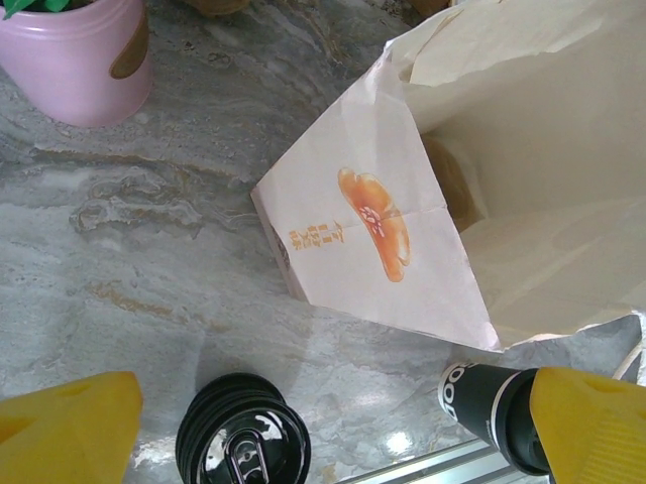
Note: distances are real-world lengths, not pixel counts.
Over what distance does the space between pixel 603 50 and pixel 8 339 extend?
0.473m

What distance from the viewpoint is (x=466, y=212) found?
16.05 inches

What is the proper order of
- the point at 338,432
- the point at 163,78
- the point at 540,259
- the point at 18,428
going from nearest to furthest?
the point at 18,428 < the point at 540,259 < the point at 163,78 < the point at 338,432

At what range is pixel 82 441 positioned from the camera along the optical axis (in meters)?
0.073

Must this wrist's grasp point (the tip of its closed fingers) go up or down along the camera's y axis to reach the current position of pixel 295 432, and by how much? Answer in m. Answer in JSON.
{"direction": "down", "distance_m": 0.107}

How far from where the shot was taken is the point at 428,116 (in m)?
0.321

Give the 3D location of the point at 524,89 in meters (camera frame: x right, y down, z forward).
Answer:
(0.153, -0.119, 0.305)

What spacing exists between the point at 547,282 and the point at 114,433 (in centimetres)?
20.9

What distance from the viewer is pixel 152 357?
13.42 inches

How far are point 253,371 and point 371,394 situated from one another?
12.7cm

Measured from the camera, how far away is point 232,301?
36.7cm

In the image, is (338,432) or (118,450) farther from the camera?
(338,432)

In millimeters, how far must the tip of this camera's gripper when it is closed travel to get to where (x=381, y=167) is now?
93

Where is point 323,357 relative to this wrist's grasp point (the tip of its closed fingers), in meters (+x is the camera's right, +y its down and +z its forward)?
(-0.006, 0.079, 0.301)

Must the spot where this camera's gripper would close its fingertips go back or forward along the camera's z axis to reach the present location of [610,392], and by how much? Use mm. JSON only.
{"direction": "back", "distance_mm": 18}

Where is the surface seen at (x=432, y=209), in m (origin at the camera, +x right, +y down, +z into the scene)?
(0.036, -0.012, 0.136)

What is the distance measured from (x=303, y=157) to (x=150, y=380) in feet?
0.806

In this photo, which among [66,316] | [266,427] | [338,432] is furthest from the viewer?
[338,432]

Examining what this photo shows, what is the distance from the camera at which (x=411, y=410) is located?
1.388ft

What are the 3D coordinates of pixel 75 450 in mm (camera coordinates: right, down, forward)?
(-46, 38, 71)

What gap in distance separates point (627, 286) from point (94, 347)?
1.209 ft

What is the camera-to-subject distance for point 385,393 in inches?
16.30

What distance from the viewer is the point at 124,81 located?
28.8cm

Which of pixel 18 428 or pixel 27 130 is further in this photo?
pixel 27 130

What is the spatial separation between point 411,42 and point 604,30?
0.163 m

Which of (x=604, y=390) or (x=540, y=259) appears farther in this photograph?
(x=540, y=259)

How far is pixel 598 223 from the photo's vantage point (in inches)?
10.20
